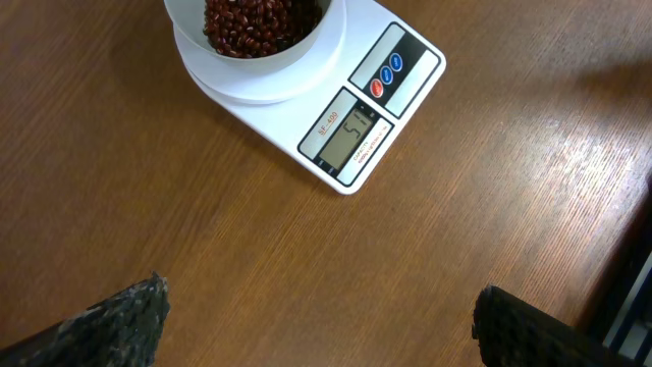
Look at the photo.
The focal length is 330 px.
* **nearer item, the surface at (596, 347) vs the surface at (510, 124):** The surface at (596, 347).
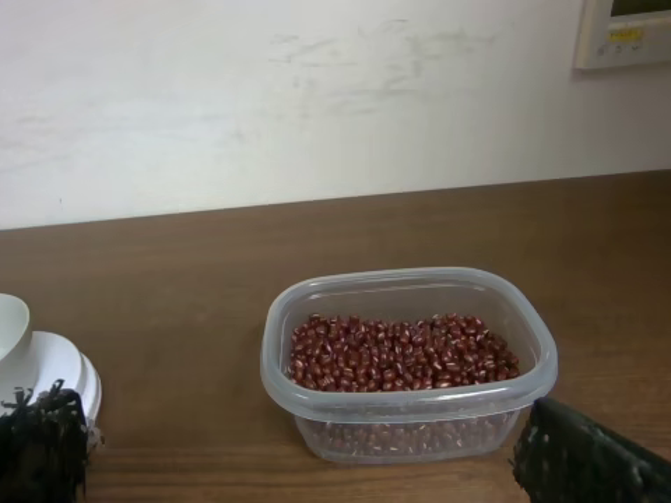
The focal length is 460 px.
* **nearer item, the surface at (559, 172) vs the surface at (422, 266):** The surface at (422, 266).
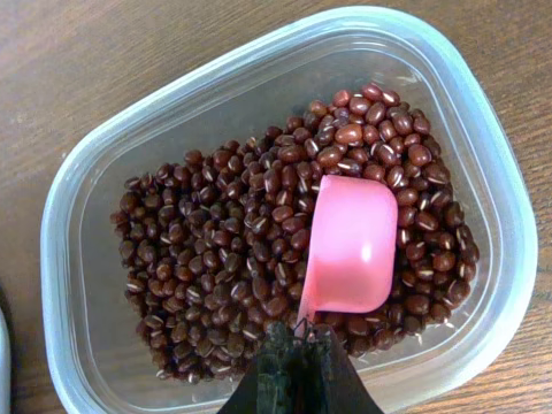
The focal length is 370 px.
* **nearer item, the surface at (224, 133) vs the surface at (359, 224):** The surface at (359, 224).
